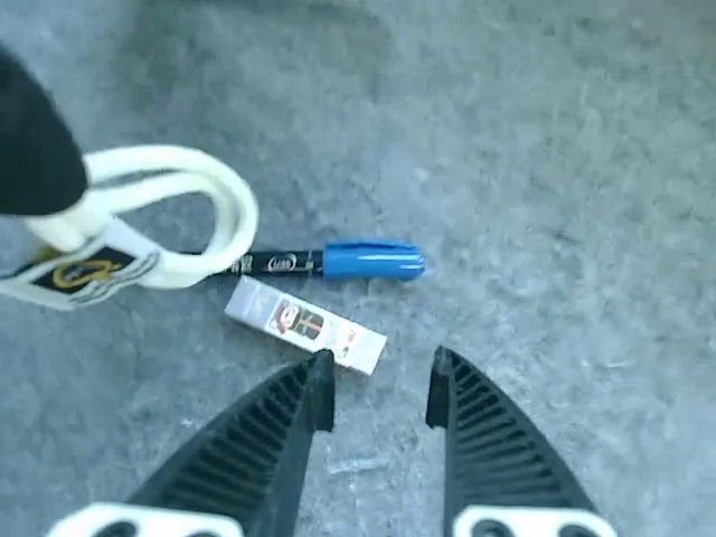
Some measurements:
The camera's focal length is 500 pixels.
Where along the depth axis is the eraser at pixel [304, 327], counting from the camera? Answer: It's about 19.3 cm away.
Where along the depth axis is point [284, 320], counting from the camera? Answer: It's about 19.3 cm away.
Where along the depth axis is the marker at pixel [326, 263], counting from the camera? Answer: It's about 20.4 cm away.
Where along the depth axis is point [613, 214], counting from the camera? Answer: It's about 22.2 cm away.
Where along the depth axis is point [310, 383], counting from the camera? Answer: It's about 11.3 cm away.
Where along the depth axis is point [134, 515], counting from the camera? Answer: It's about 7.2 cm away.
